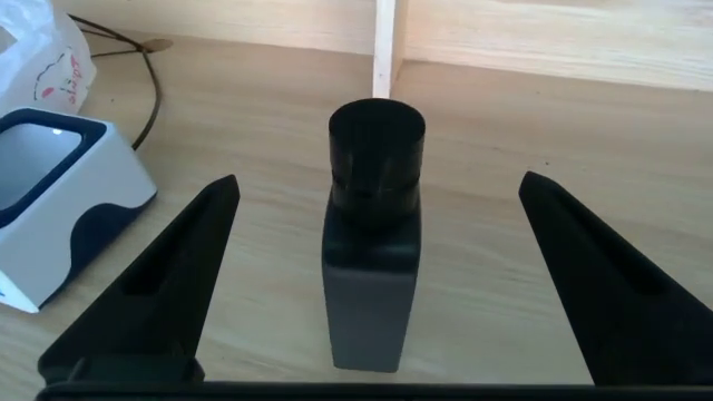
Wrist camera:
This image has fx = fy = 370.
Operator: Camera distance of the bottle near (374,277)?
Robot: 12.2 cm.
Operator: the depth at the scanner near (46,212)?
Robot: 20.8 cm.
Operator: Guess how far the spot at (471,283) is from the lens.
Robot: 23.5 cm.
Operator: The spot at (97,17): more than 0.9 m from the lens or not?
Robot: No.
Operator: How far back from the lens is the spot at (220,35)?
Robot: 50.7 cm.
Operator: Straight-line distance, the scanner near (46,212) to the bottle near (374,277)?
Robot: 20.3 cm.
